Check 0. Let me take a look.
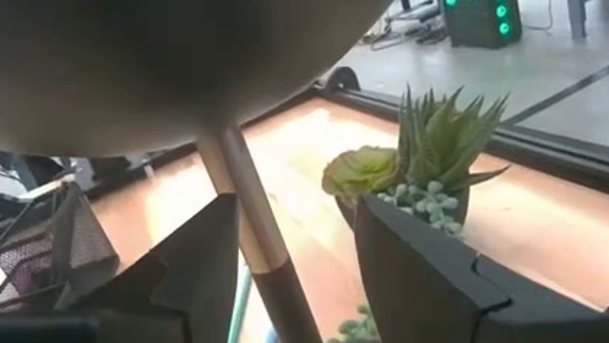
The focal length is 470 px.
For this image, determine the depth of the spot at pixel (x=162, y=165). around 75.9 centimeters
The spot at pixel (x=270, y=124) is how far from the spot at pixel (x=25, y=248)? around 42.9 centimeters
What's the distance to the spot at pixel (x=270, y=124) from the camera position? around 78.1 centimeters
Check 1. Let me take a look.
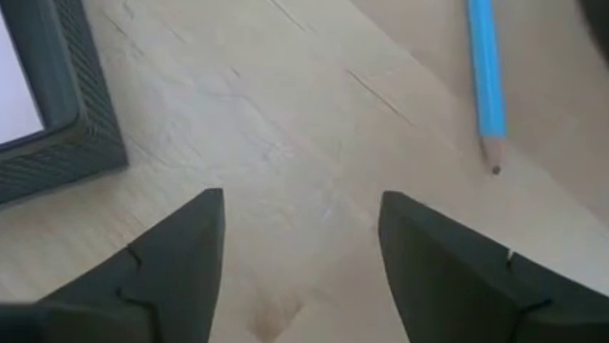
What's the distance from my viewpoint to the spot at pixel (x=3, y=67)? around 13.0 centimeters
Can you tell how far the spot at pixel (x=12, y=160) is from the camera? around 9.3 centimeters
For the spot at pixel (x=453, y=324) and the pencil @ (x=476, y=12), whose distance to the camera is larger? the pencil @ (x=476, y=12)
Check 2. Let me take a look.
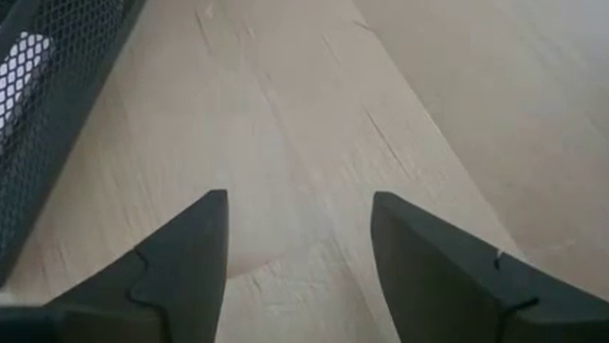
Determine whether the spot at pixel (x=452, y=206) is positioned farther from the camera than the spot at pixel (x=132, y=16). nope
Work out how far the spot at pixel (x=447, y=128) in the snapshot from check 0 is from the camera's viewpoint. around 34.7 centimeters
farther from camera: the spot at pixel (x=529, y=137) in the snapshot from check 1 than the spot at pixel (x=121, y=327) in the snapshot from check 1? yep
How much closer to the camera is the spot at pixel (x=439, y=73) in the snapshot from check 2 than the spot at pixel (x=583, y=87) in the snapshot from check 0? 210.9 centimeters
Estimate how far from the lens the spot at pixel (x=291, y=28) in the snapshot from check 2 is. around 18.3 centimeters
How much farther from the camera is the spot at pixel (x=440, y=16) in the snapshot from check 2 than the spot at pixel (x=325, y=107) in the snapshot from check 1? 3.5 centimeters
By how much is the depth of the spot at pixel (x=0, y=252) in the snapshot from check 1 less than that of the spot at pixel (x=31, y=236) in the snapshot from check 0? 31.8 centimeters
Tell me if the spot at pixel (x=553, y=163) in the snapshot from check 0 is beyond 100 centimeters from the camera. nope
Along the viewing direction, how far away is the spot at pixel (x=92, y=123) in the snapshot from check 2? around 16.4 centimeters
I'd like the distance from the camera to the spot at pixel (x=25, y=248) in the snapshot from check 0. around 44.4 centimeters
